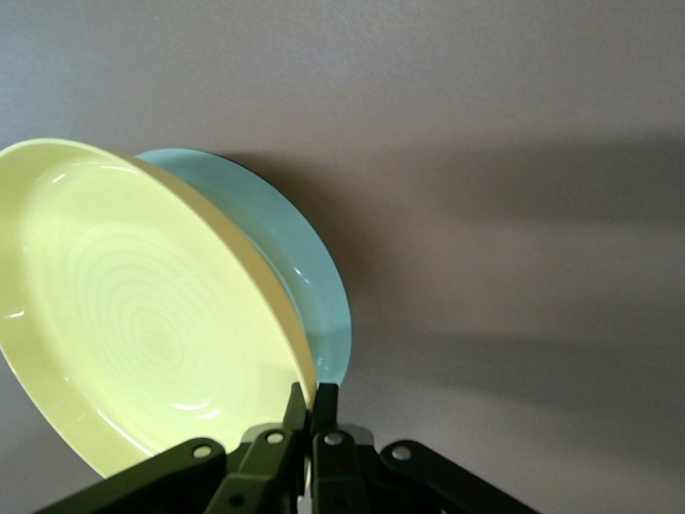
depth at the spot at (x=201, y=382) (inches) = 8
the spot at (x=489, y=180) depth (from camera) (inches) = 6
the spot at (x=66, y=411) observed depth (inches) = 9
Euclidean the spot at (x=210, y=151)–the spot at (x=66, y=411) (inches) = 6
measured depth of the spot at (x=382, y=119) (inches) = 7
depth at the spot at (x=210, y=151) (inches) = 8
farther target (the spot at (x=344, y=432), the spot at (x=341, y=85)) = spot at (x=341, y=85)
